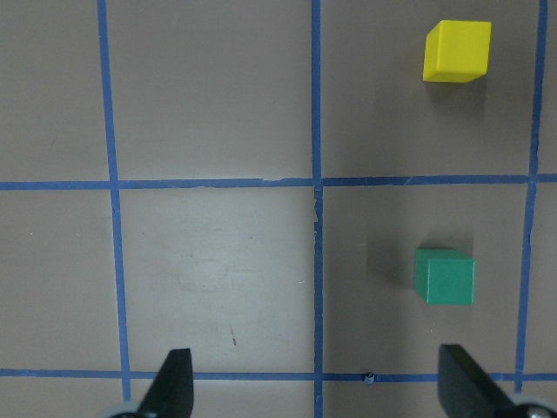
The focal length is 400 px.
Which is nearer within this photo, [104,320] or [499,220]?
[499,220]

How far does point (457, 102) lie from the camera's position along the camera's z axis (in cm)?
44.5

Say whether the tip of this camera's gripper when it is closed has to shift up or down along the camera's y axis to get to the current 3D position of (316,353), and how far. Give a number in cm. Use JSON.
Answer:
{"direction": "down", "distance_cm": 11.6}

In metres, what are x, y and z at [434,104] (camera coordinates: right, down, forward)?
(0.170, -0.117, 0.446)

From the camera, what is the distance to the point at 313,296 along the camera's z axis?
0.479 meters

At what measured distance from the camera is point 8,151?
47.2cm

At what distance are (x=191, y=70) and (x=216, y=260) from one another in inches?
8.61

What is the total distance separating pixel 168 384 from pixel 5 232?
1.550 feet

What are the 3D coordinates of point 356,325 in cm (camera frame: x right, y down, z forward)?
(9.0, 13.7, 48.1)

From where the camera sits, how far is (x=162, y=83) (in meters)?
0.455

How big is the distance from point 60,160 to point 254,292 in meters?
0.275

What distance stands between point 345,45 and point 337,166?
5.19 inches

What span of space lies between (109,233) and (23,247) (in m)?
0.108

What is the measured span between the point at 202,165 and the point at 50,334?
286 millimetres

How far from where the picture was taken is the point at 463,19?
43.3 centimetres

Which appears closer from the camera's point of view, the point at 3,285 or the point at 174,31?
the point at 174,31

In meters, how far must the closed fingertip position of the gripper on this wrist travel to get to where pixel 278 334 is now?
0.340

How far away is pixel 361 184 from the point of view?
0.460 metres

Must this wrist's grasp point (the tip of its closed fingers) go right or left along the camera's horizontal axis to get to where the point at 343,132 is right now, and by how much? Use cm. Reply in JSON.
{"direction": "right", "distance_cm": 5.8}

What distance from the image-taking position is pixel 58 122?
0.465 metres

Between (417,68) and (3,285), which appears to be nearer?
(417,68)

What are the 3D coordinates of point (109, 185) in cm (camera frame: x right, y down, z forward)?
(-20.1, -3.0, 47.2)

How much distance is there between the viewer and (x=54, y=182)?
0.474 metres

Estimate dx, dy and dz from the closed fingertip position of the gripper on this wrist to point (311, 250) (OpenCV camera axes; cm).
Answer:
(2.3, -1.1, 31.2)

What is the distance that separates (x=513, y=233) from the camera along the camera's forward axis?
18.14 inches
